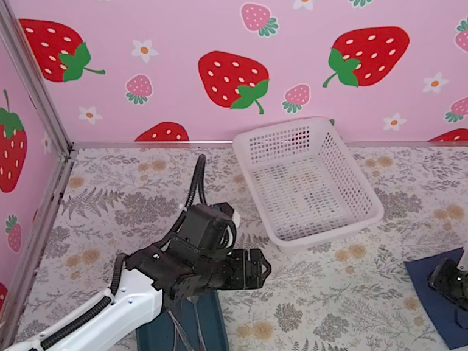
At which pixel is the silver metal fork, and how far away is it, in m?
(179, 336), 0.891 m
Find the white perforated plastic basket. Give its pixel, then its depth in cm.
(307, 188), 113.8 cm
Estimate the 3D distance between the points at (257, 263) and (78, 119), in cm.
74.7
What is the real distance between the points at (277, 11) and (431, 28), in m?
0.361
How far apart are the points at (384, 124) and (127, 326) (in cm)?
93.3
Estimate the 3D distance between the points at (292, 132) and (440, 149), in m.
0.436
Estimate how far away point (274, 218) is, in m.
1.078
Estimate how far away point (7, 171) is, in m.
1.005
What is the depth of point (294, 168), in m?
1.181
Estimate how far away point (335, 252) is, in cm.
103.0
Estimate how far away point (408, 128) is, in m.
1.246
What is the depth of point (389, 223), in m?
1.074
